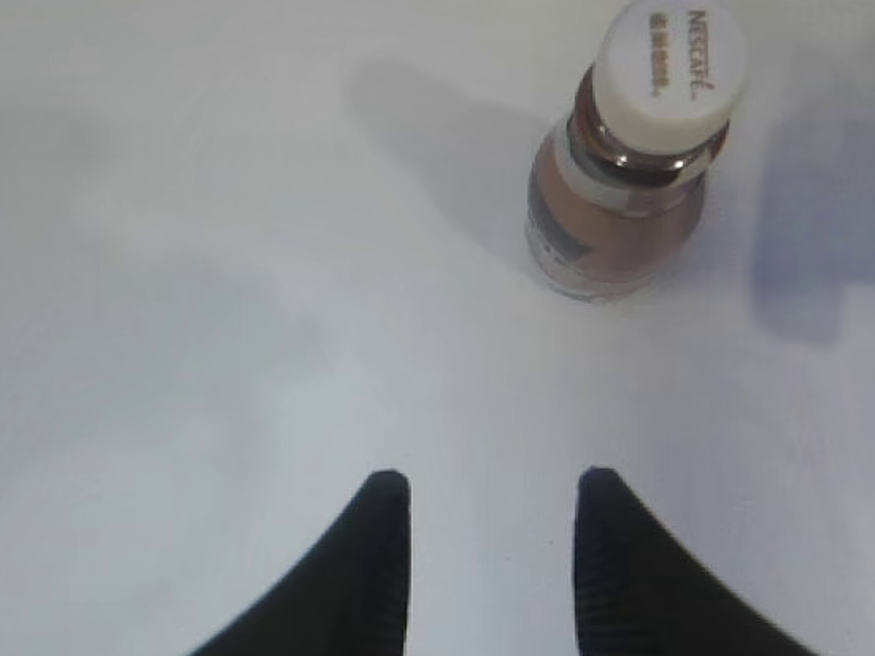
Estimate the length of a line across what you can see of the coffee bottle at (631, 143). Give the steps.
Real size: about 3.9 cm
Endpoints: (565, 121), (708, 169)
Size in the image = sqrt((708 - 565)^2 + (169 - 121)^2) = 151 px
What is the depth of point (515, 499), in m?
0.316
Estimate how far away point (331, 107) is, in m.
0.342
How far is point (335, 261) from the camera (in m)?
0.333
